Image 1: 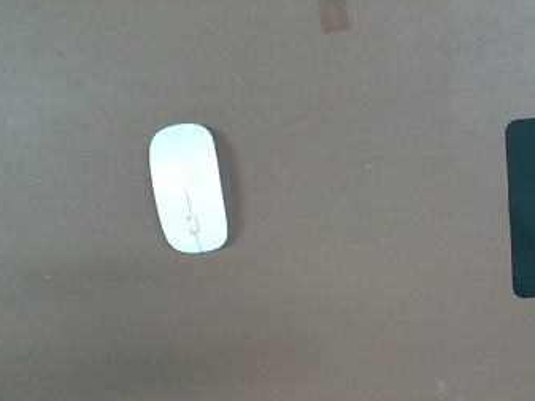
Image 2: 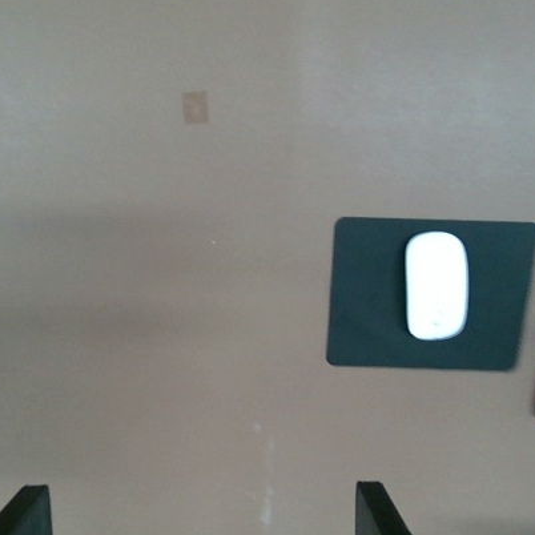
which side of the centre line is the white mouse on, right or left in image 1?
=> left
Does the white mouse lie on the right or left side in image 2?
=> right
